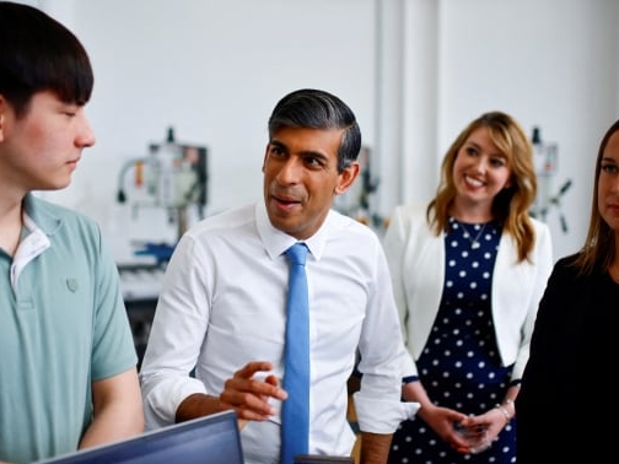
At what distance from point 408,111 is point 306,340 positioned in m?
2.84

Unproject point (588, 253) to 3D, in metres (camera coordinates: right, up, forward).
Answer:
(0.56, -0.04, 1.67)

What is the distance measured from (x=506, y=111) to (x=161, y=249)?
1.93 m

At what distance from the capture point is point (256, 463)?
1.64 meters

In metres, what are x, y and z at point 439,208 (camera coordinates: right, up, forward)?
(0.39, 0.07, 2.47)

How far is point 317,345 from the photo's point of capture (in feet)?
5.68

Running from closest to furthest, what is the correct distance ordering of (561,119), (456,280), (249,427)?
(249,427)
(456,280)
(561,119)

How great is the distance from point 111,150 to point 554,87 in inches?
93.1

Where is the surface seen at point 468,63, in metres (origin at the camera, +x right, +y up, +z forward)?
(0.82, 0.87, 4.29)

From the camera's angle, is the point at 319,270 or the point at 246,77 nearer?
the point at 319,270

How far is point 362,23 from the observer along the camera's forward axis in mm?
4330

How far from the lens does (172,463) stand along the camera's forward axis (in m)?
1.08

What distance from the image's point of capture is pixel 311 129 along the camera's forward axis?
1.69m

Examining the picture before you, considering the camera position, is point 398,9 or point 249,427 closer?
point 249,427

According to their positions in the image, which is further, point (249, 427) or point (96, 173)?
point (96, 173)

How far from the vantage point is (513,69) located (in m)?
4.26

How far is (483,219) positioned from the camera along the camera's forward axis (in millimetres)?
2474

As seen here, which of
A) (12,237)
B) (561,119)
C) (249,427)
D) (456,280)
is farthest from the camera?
(561,119)

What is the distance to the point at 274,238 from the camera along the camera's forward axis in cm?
172

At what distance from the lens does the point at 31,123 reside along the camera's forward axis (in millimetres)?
1125

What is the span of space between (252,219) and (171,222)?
2726 millimetres

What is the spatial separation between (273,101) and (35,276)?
3.33m

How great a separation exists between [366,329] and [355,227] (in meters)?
0.24
